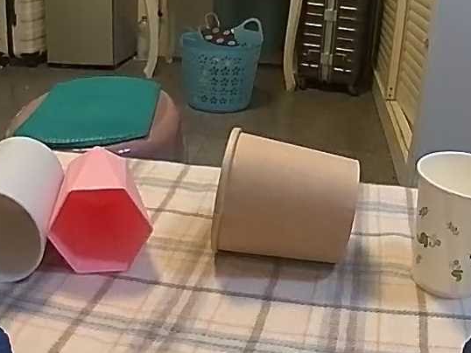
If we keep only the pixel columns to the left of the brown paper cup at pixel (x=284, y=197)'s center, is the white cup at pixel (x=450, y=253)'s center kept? no
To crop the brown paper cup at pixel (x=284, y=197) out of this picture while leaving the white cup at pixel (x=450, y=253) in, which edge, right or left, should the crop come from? left
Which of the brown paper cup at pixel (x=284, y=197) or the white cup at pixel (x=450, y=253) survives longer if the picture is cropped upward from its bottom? the brown paper cup
